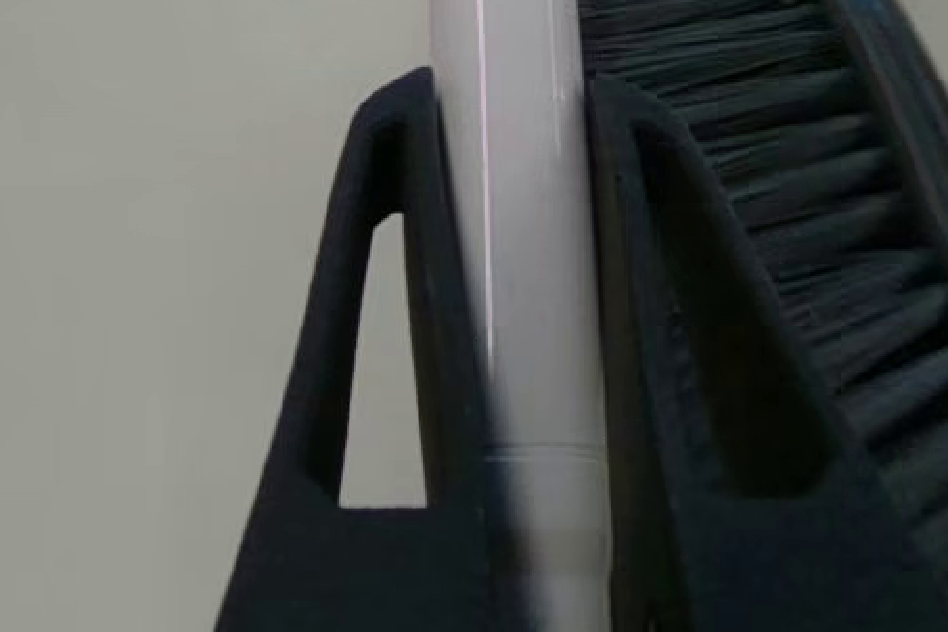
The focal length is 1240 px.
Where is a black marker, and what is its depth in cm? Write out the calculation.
Position in the image: (498, 4)
Opposite edges: (447, 143), (585, 133)
Size in the image = √((585 - 447)² + (143 - 133)²) = 138 px
Actual size ≈ 1.3 cm
Depth = focal length · actual size / size in the image = 1240 · 1.3 / 138 = 11.7 cm
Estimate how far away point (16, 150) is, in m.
0.247
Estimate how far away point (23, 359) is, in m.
0.226
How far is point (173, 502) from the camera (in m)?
0.210
